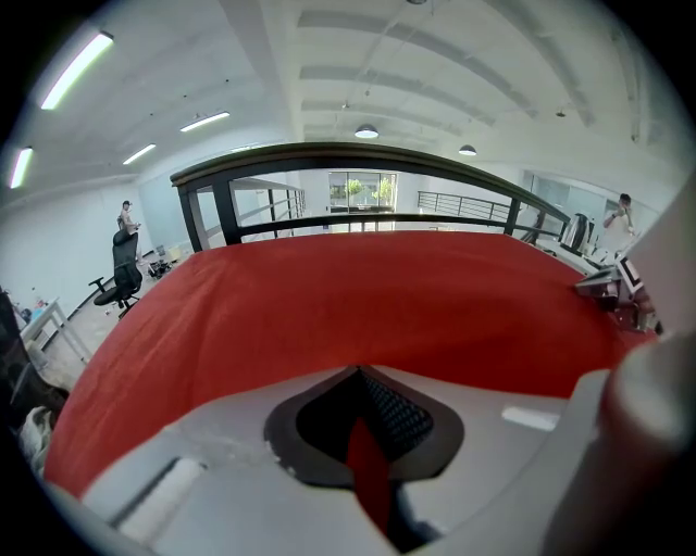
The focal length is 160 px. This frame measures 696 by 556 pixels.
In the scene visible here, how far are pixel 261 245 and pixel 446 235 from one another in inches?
21.06

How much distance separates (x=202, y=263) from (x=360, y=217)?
47.8 cm

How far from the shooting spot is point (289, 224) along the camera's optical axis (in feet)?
1.64

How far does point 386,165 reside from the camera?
45.4 centimetres

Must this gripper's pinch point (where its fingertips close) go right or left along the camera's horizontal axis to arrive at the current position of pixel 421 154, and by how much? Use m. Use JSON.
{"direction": "right", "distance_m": 0.220}

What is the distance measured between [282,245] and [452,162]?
2.181 ft

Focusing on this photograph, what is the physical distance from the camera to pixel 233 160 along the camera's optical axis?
33.8 cm

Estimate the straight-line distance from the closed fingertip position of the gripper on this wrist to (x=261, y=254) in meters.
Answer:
0.31

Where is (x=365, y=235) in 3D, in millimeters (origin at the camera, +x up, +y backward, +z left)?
(130, -425, -31)

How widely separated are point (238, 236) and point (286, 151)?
1.008ft

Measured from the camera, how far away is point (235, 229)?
1.511ft

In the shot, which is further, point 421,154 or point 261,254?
point 421,154

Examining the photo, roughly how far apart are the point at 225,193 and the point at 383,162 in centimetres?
50.1

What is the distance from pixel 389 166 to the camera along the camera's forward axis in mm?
458

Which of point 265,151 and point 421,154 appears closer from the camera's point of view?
point 265,151

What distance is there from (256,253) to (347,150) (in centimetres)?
38.6

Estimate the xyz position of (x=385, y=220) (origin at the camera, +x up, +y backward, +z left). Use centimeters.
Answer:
(23.0, -57.1, -11.4)

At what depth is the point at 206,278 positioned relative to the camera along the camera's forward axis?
23.6cm

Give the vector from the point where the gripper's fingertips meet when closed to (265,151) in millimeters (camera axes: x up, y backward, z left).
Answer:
(425, -244, 254)

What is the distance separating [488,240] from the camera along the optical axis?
47.2 cm

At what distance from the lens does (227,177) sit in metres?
0.37

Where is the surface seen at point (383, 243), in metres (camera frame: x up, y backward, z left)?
(0.094, -0.374, -0.068)

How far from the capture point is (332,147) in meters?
0.39
